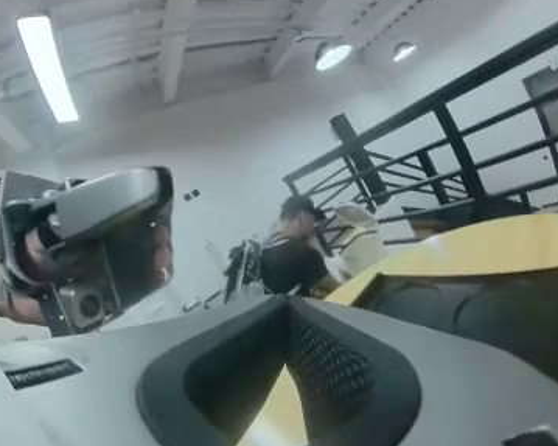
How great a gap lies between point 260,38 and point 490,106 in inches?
276.41

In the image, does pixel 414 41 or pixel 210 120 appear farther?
pixel 414 41

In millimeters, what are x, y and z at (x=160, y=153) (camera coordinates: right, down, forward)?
(-2220, -1240, 4002)

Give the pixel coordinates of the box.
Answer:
(476, 314)

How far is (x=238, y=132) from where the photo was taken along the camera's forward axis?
4744 millimetres

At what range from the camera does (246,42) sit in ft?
13.274

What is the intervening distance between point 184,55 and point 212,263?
3.945 m

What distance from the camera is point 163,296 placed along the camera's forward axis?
3.966m

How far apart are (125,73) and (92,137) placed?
1271 millimetres

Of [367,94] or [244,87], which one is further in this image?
[367,94]

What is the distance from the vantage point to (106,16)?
1874 mm

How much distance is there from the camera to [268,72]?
202.27 inches

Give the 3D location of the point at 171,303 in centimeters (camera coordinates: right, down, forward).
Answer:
(-188.5, 147.3, 400.9)

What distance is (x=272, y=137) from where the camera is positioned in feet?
16.825

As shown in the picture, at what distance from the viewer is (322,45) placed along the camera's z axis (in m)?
3.195

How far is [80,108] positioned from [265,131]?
149.86 inches

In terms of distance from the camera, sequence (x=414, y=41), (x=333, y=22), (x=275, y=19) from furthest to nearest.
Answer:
(x=414, y=41)
(x=333, y=22)
(x=275, y=19)

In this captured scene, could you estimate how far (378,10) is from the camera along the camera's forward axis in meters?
4.381
